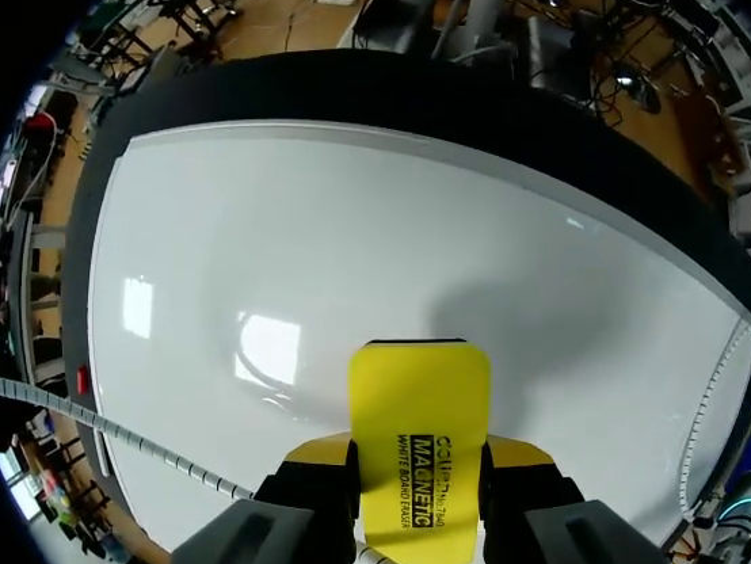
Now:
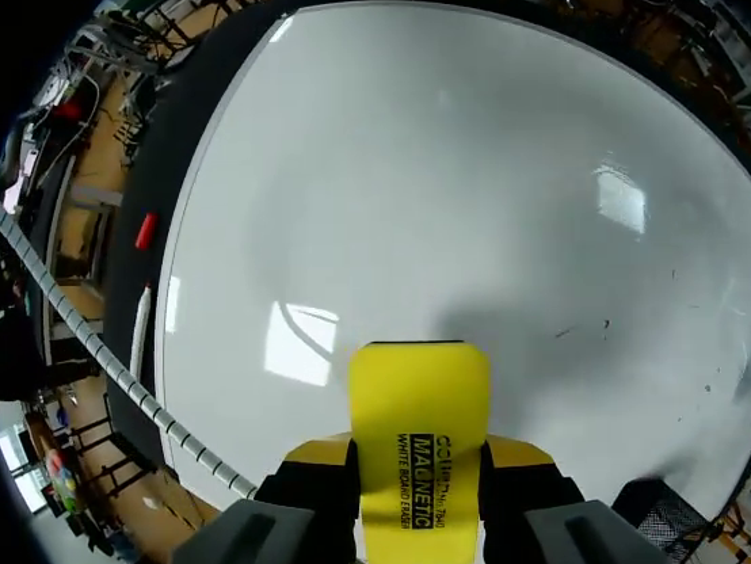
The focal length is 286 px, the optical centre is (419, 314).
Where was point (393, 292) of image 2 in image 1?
[216, 492]
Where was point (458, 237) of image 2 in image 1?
[240, 473]
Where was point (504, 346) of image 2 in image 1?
hidden
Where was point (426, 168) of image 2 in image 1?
[207, 418]
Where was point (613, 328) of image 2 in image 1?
hidden
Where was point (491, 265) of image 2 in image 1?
hidden
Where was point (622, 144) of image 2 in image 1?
hidden
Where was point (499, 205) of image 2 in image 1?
[262, 457]
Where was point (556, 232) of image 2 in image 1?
hidden
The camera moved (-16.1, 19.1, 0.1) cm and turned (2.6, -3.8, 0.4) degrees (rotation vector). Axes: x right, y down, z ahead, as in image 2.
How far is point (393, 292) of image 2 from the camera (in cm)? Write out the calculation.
In image 1: (216, 492)
Lens distortion: too large to triangulate
Depth by eye ≈ 18.1 cm
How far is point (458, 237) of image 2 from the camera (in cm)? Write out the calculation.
In image 1: (240, 473)
Lens distortion: too large to triangulate
Depth by eye ≈ 17.8 cm
